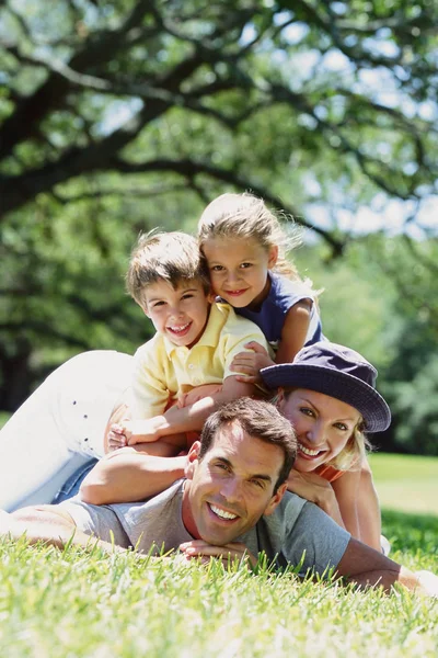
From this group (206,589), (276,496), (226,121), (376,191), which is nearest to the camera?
(206,589)

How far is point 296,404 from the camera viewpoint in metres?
3.71

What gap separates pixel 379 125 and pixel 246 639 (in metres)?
9.48

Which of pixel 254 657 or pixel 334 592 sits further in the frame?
pixel 334 592

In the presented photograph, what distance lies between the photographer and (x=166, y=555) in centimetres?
346

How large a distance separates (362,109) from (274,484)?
28.0ft

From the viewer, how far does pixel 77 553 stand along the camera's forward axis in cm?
308

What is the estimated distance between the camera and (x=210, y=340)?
4.02 m

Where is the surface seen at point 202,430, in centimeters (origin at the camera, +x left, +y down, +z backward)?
(8, 45, -384)

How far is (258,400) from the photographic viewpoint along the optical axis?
365 cm

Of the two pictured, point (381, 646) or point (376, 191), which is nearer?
point (381, 646)

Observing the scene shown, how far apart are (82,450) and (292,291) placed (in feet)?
4.61

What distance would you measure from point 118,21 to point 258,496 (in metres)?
13.6

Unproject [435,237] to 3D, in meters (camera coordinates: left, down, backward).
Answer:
(-3.02, -1.28, -12.01)

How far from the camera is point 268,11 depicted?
27.7 feet

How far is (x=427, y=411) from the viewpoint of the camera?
46781 mm

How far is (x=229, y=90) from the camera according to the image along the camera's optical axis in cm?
1416

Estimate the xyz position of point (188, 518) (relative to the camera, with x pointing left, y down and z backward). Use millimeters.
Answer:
(126, 789, -3594)

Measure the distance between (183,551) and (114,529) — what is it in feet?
1.13

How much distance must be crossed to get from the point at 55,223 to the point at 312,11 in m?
13.8

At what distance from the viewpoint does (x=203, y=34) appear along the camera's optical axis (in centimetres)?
1190

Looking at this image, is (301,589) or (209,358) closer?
(301,589)

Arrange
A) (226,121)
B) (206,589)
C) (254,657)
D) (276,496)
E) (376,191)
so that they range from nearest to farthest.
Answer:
(254,657) → (206,589) → (276,496) → (226,121) → (376,191)
